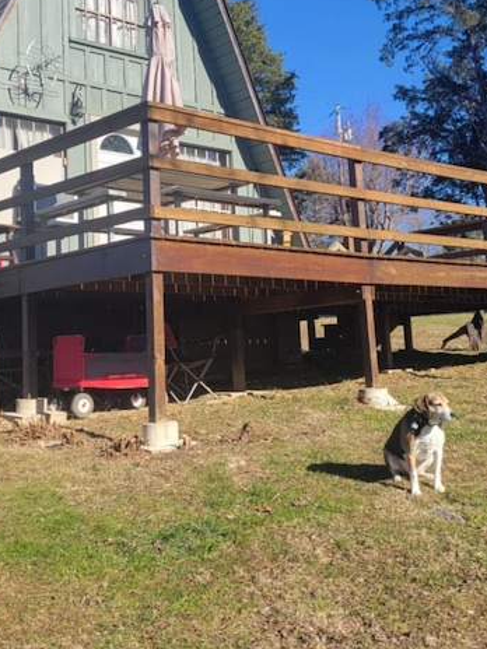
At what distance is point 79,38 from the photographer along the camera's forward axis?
13466mm

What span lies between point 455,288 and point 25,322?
213 inches

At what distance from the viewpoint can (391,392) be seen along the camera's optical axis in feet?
34.8

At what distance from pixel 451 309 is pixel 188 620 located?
34.6 ft

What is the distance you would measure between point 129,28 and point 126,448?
9168mm

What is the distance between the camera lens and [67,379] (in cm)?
987

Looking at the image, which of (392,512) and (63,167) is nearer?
(392,512)

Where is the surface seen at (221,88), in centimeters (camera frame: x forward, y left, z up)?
(1538, 38, 420)

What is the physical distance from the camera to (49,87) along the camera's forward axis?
42.5 ft

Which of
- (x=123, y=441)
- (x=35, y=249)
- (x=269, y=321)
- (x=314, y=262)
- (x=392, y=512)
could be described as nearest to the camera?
(x=392, y=512)

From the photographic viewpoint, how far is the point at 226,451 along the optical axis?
738 centimetres

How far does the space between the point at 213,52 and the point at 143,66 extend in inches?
59.5

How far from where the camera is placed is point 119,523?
5669 millimetres

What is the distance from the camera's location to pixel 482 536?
533 cm

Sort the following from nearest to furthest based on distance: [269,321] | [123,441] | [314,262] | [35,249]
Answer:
[123,441] < [314,262] < [35,249] < [269,321]

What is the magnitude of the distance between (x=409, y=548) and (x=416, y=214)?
3367cm

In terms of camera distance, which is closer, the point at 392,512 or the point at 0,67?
the point at 392,512

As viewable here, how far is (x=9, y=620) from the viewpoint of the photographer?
172 inches

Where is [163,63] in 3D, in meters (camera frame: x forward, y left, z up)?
(10.88, 1.02, 3.30)

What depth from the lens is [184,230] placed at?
47.3 ft

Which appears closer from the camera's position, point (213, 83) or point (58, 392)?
point (58, 392)

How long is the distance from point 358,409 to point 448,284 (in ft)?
7.95

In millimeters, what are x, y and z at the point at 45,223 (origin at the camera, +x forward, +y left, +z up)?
(11917, 2719, 1392)
